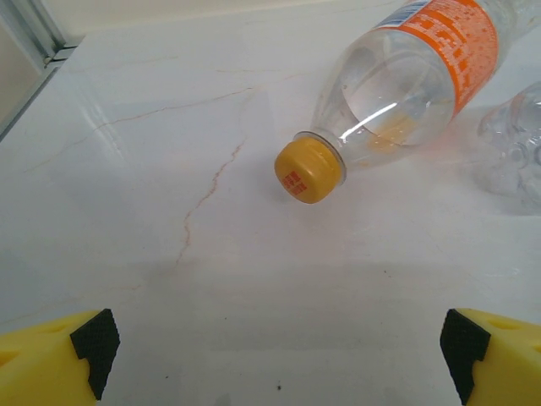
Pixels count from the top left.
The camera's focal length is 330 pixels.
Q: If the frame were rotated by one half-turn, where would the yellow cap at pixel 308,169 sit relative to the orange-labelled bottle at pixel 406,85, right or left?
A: Right.
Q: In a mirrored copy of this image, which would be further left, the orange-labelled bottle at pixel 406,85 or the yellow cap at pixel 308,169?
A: The orange-labelled bottle.
